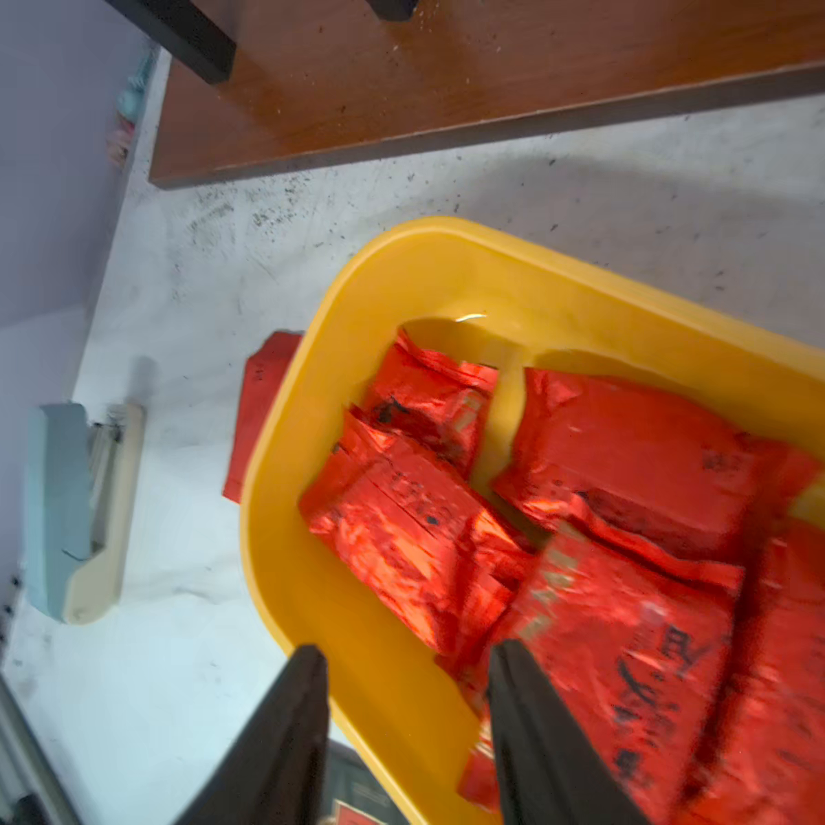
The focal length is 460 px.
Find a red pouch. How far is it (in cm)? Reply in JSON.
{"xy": [672, 474], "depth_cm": 15.2}
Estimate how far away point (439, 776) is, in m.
0.148
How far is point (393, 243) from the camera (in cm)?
17.2
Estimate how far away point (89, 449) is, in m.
0.347
